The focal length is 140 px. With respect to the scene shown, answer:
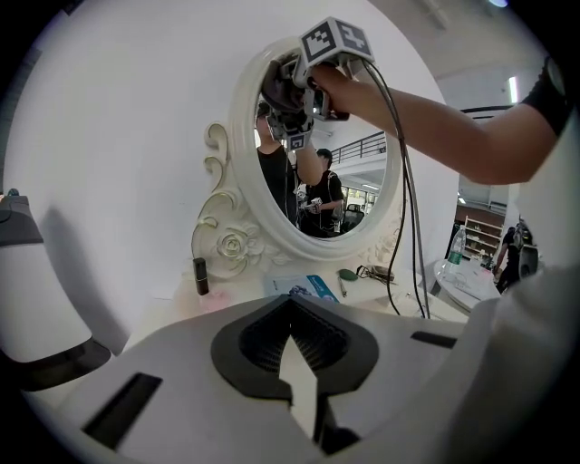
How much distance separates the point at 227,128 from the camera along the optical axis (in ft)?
0.644

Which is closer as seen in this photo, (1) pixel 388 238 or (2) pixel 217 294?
(2) pixel 217 294

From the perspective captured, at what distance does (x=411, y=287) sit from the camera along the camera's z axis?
0.344m

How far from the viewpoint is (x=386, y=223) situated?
15.33 inches

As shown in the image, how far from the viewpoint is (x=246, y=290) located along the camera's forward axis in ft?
0.862

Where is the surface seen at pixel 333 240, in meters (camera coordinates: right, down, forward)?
(0.124, 0.030, 0.375)

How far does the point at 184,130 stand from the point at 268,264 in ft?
1.088

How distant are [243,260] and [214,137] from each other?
9.68 inches

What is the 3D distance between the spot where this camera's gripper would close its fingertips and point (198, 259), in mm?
206

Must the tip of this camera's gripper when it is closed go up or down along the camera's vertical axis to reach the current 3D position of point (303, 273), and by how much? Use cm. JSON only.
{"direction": "down", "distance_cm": 5.7}

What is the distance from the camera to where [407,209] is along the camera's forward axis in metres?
0.420

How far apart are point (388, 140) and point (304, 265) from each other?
51.1 centimetres

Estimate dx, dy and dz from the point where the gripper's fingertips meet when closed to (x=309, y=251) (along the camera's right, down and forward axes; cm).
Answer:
(3.9, -0.4, 20.2)

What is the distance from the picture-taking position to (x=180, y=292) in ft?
0.720

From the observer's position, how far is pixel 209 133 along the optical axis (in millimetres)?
194

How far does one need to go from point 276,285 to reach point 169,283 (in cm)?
26.8

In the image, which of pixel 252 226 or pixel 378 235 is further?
pixel 378 235

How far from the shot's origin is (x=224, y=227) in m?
0.250

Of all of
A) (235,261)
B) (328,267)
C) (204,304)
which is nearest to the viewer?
(204,304)

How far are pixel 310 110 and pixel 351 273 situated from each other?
40.3cm

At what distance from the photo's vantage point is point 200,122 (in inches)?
7.63

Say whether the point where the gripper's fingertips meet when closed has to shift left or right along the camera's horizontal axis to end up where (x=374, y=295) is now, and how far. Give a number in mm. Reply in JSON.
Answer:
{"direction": "right", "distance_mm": 203}

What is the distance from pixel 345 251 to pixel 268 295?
0.747 ft

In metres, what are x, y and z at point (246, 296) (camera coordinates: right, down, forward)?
(-0.084, 0.130, 0.245)

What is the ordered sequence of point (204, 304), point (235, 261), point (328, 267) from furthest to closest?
point (328, 267)
point (235, 261)
point (204, 304)

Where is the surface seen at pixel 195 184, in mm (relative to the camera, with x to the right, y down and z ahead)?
(-185, -90, 232)

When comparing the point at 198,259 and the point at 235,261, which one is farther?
the point at 235,261
